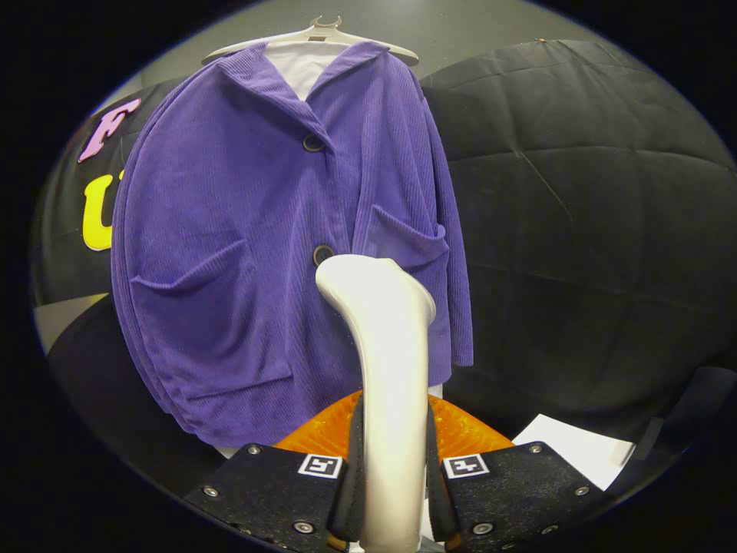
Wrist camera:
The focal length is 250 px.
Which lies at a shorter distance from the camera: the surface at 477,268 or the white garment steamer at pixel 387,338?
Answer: The white garment steamer at pixel 387,338
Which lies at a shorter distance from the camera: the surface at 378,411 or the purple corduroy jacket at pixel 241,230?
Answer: The surface at 378,411
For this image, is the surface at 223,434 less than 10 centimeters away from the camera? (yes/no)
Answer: No
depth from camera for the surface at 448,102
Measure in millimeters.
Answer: Roughly 639 millimeters
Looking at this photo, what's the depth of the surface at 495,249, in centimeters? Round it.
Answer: Roughly 61 centimeters
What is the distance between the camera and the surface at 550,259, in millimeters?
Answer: Roughly 486 millimeters
